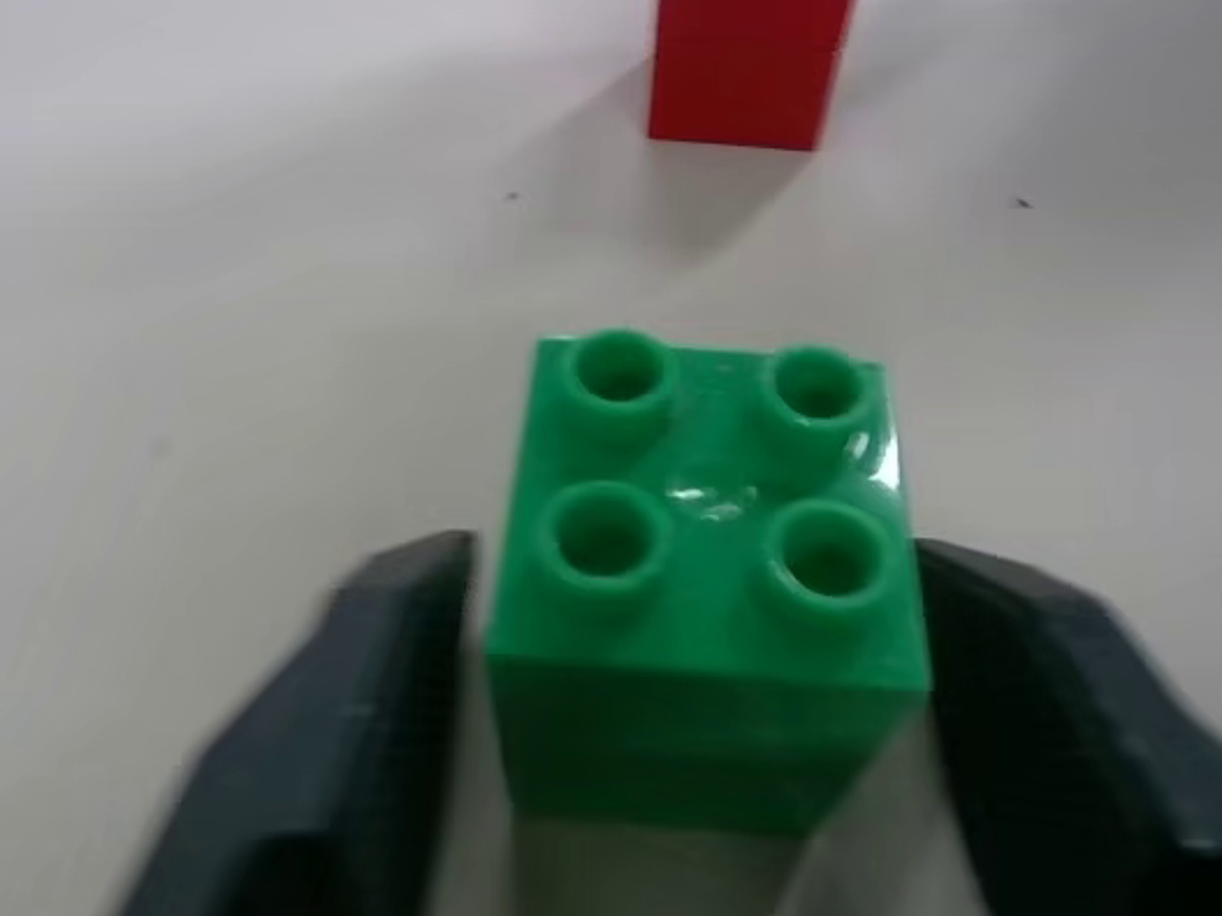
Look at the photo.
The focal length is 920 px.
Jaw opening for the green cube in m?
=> 0.03 metres
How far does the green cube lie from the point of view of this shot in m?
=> 0.07 metres
